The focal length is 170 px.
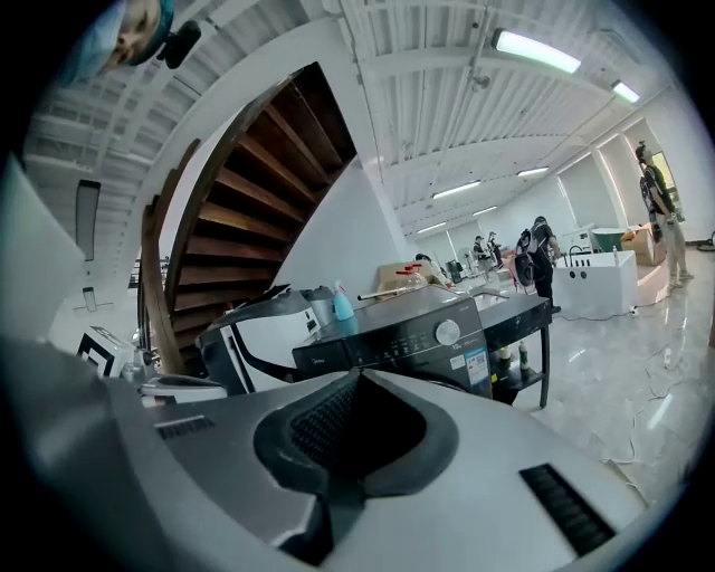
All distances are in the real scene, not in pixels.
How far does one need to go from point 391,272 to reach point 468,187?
327.2cm

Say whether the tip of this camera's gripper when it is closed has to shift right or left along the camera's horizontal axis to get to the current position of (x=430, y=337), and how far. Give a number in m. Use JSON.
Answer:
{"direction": "right", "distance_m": 0.194}

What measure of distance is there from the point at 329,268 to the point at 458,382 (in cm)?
175.1

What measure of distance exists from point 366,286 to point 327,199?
1.15 meters

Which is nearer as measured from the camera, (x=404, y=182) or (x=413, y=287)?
(x=413, y=287)

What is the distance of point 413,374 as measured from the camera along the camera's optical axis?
42.6cm

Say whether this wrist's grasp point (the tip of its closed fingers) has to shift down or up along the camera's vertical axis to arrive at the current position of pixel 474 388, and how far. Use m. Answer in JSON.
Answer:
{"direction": "down", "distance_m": 0.238}

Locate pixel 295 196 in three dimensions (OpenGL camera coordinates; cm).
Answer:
(-67.1, 96.6, -157.2)

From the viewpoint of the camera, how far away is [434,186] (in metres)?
3.37

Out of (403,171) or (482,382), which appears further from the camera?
(403,171)

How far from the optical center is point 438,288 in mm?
710

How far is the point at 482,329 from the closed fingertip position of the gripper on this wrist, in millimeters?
449

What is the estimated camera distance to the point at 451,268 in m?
5.82

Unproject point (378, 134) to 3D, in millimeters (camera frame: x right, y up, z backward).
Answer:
(190, 1597, -1388)

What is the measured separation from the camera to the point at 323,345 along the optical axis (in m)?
0.49

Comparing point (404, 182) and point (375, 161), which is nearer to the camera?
point (375, 161)

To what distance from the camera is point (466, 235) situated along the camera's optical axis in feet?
18.51

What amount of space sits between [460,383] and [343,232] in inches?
71.89

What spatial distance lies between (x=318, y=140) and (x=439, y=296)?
5.652 ft

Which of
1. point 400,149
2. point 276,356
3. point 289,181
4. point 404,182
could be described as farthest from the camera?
point 404,182

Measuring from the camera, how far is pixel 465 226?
5.61 m

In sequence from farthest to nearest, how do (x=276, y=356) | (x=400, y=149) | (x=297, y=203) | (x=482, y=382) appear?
(x=400, y=149)
(x=297, y=203)
(x=276, y=356)
(x=482, y=382)

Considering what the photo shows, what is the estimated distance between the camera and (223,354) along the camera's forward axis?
2.269 ft

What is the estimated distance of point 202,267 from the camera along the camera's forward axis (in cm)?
116.0

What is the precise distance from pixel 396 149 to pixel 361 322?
8.370ft

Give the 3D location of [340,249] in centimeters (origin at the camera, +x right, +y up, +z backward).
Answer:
(-22.8, 45.2, -192.4)

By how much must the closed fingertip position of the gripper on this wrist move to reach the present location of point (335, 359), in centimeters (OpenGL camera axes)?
(-6.5, -15.7, -37.2)
